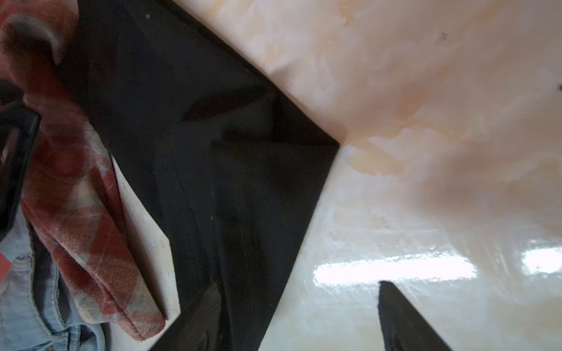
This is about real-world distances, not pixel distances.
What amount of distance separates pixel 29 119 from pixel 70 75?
0.130 meters

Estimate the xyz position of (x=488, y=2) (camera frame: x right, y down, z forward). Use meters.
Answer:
(0.080, -0.062, 0.088)

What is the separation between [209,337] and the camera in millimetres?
92

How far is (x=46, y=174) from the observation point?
0.960 feet

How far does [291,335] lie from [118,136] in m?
0.220

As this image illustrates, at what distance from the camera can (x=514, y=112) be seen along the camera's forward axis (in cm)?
9.2

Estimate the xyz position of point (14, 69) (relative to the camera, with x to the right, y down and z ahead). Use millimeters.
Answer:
(-253, -95, 247)

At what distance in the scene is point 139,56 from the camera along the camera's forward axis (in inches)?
7.79

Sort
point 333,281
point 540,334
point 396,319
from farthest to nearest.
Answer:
1. point 333,281
2. point 540,334
3. point 396,319

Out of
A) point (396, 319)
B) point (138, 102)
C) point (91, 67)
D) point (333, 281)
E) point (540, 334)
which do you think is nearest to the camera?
point (396, 319)

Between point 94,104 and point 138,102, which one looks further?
point 94,104

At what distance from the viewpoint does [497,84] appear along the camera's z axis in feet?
0.303

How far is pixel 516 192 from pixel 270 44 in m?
0.139

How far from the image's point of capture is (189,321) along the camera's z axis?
0.078 metres

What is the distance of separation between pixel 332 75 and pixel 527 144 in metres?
0.087

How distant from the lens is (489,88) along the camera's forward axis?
0.309 ft

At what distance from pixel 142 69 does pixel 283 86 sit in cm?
12.7

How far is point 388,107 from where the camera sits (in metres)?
0.117

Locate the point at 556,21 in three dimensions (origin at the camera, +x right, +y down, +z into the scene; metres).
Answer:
(0.097, -0.051, 0.079)

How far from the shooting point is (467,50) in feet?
0.313

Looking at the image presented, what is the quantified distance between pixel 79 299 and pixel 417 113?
13.55 inches

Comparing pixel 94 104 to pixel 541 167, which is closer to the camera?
pixel 541 167
